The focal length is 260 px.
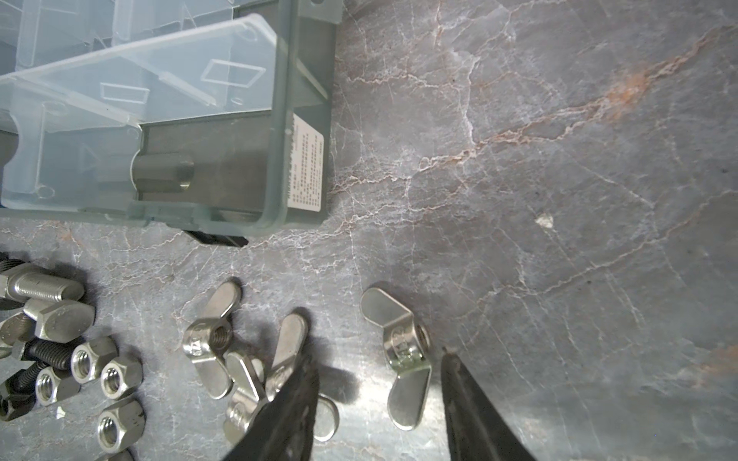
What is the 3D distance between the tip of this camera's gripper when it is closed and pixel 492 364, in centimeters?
5.4

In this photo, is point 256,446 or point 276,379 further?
point 276,379

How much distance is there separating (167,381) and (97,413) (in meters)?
0.070

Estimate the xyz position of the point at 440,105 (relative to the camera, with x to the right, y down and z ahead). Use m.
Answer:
(0.032, -0.053, 0.126)

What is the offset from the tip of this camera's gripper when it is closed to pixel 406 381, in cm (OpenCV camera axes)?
(1.4, 1.6, 2.3)

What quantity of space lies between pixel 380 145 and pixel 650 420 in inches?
5.91

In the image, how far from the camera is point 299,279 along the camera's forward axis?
0.142 meters

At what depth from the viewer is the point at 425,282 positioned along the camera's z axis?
0.403ft

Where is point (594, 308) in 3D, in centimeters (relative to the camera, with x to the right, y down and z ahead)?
(8.7, 3.1, 10.4)

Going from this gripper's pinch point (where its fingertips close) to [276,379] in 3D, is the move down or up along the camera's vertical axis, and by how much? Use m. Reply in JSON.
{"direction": "down", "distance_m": 0.019}

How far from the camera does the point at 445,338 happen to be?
0.119 metres

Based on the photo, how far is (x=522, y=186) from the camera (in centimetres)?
11.4

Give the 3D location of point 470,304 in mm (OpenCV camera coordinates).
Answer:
(43, 33, 117)

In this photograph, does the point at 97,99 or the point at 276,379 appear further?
the point at 97,99

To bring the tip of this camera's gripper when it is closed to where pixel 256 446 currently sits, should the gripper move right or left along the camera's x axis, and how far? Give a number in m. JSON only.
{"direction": "left", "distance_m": 0.026}

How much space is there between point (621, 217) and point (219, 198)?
201 mm

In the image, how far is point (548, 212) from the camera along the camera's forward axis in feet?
0.362

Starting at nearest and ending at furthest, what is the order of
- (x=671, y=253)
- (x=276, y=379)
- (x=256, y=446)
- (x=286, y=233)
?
(x=256, y=446) → (x=671, y=253) → (x=276, y=379) → (x=286, y=233)

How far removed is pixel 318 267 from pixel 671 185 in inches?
6.02

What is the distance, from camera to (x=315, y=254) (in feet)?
0.460

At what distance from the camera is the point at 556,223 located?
0.109 m

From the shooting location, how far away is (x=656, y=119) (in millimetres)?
102

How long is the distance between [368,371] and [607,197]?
4.97 inches

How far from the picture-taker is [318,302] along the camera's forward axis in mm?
138

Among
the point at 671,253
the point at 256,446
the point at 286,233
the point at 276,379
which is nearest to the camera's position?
the point at 256,446

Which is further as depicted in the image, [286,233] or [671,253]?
[286,233]
